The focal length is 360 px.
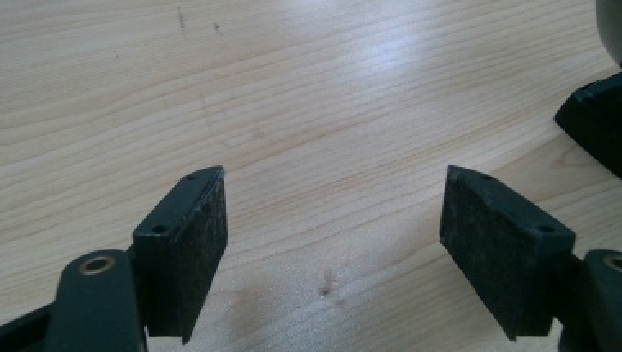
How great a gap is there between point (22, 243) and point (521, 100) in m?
0.235

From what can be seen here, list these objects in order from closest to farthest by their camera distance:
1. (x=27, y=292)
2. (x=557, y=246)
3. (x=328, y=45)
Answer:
(x=557, y=246), (x=27, y=292), (x=328, y=45)

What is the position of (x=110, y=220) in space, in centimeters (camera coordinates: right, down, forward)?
(-8.3, 1.8, 14.4)

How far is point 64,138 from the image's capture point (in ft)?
0.563

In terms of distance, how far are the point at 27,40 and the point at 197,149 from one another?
0.544 feet

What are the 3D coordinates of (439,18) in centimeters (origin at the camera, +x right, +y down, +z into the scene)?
(8.2, -10.0, 22.7)

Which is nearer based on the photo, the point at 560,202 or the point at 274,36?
the point at 560,202

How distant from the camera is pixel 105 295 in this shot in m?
0.058

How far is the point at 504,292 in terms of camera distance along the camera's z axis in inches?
3.06

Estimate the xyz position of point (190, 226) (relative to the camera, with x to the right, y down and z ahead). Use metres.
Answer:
(-0.026, 0.011, 0.076)

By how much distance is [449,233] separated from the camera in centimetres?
10.6

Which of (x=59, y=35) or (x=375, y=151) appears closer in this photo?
(x=375, y=151)

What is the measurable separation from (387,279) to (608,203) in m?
0.096

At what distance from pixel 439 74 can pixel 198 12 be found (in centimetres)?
16.4

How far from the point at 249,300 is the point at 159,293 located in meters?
0.058

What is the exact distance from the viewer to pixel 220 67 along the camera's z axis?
0.663 ft

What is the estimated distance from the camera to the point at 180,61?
0.678 feet

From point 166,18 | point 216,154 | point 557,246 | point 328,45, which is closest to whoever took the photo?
point 557,246

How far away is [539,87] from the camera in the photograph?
0.186 metres

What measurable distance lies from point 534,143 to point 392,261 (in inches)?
3.58

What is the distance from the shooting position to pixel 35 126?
17.7cm

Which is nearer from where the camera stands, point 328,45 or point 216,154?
point 216,154

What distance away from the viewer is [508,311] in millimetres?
77
